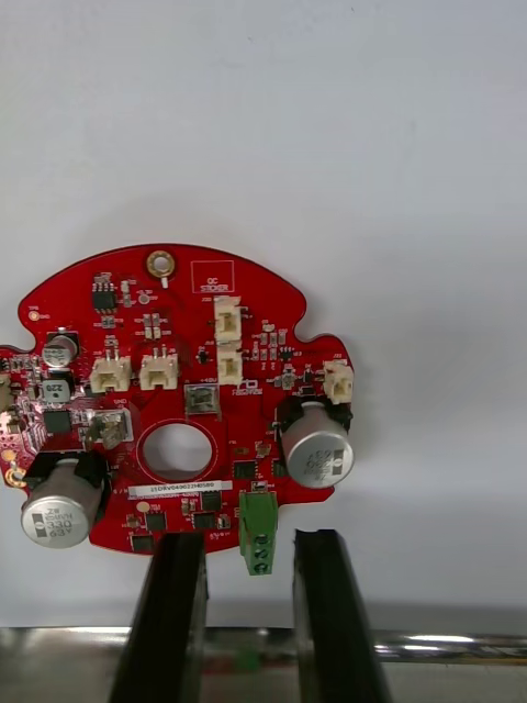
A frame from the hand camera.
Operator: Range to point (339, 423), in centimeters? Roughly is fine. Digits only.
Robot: 10
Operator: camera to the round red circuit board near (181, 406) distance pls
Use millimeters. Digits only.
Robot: 107
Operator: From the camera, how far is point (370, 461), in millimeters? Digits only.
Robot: 124
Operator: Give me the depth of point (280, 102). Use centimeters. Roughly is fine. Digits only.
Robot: 10
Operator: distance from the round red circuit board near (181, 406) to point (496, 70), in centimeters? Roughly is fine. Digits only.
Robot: 11
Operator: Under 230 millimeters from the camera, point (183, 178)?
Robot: yes
